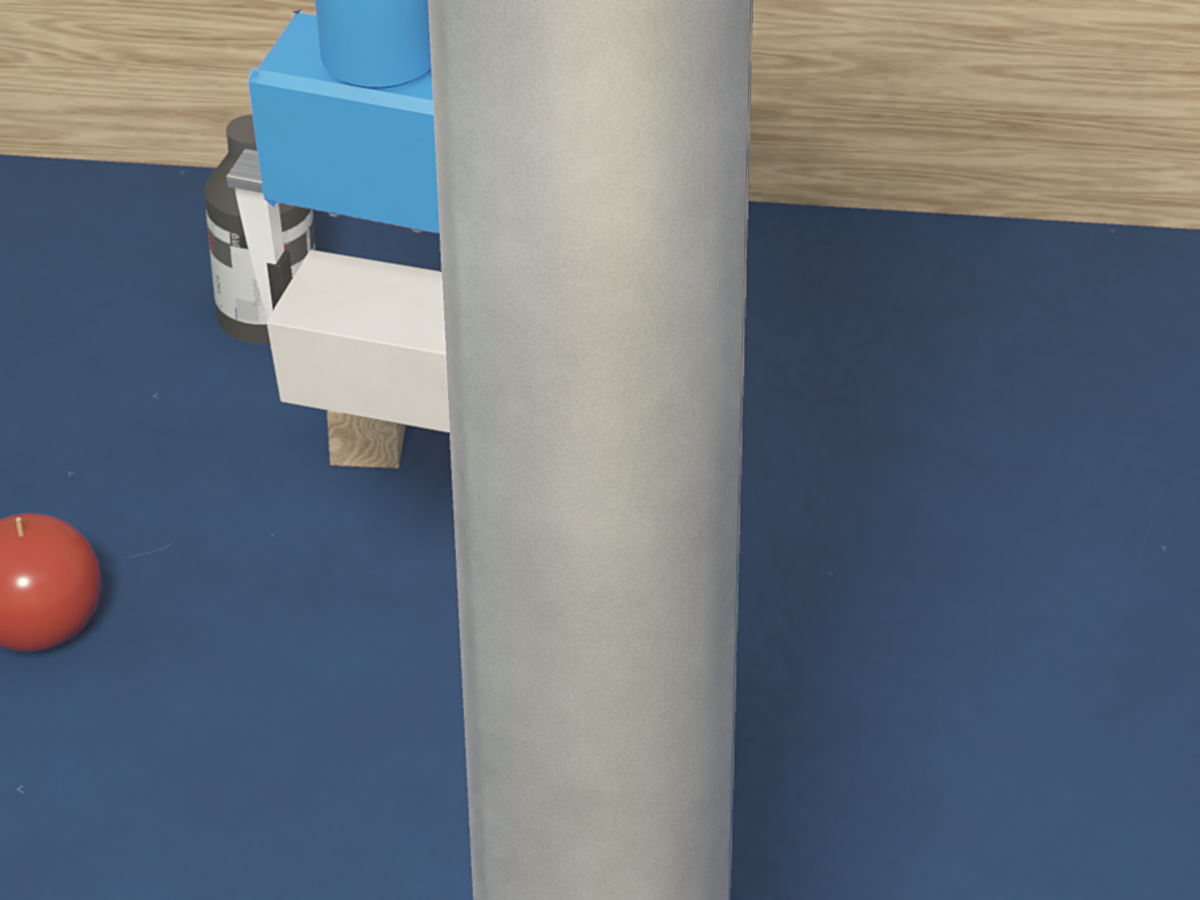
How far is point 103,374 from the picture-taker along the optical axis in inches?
53.58

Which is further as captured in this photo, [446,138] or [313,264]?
[313,264]

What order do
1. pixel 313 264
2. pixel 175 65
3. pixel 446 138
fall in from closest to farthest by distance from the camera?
pixel 446 138
pixel 313 264
pixel 175 65

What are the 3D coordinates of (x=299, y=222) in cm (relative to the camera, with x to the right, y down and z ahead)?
(-17.1, -12.9, 134.6)

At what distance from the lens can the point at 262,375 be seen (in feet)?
4.475

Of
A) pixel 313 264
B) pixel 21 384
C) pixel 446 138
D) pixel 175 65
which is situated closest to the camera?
pixel 446 138

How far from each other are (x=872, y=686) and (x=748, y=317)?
12.12 inches

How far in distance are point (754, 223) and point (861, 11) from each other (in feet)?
0.502

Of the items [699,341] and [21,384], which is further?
[21,384]

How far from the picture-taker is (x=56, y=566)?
3.791ft

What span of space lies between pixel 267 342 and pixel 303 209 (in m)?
0.088

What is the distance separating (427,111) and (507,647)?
0.315 meters

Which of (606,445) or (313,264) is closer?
(606,445)

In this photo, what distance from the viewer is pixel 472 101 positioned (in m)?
0.524

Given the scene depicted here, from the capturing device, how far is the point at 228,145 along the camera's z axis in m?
1.325

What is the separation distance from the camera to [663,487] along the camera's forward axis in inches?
22.35

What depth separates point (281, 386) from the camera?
0.981 m

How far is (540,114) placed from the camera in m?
0.515

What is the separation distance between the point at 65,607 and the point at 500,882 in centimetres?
56.5

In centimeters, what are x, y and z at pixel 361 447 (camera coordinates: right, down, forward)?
(-13.0, -0.1, 129.5)

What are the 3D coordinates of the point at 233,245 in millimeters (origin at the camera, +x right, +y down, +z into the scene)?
(-208, -116, 1343)

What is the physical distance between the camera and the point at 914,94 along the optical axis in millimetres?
1453

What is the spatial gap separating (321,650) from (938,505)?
0.347 meters
